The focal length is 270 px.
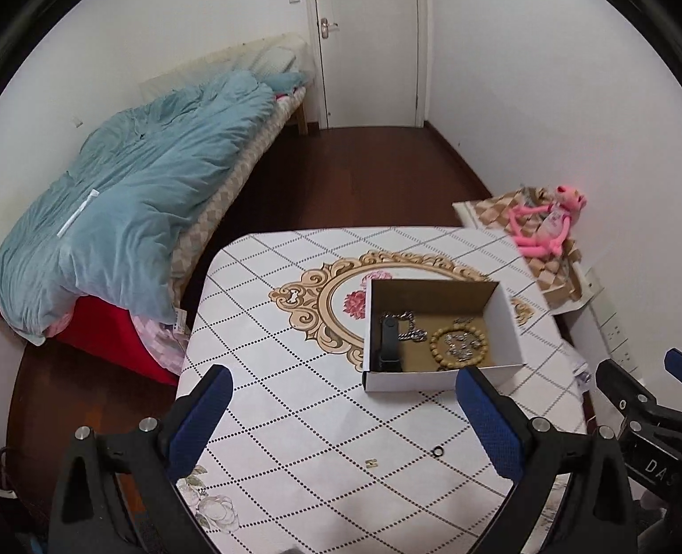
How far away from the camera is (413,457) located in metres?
0.248

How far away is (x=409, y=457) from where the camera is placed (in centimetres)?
24.8

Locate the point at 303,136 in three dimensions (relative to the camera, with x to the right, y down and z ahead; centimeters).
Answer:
(-32.2, -120.3, 209.2)

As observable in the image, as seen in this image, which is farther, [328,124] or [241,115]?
[328,124]

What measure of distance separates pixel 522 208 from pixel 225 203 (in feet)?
3.140

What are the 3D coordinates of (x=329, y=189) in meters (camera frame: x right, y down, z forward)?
(-0.064, -0.477, 1.441)

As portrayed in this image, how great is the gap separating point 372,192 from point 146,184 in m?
1.155

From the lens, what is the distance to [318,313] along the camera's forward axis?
0.387 meters

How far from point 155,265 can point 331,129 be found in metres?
2.210

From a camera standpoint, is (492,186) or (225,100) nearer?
(225,100)

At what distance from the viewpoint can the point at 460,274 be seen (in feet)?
1.375

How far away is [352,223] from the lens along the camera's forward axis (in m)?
1.236

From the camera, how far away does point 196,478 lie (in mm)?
228

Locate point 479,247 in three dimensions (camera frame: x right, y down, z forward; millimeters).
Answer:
(257, -57, 459)

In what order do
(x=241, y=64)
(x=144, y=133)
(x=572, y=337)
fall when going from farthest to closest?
1. (x=241, y=64)
2. (x=144, y=133)
3. (x=572, y=337)

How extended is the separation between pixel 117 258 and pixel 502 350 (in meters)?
0.596

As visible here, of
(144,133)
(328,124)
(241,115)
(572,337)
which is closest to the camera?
(572,337)

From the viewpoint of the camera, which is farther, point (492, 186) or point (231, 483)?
point (492, 186)

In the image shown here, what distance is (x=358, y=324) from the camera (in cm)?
37.2

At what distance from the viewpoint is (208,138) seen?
2.139 ft

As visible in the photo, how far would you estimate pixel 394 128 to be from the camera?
2.145m

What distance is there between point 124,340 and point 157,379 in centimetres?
16.0

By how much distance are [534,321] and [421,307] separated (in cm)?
19.5
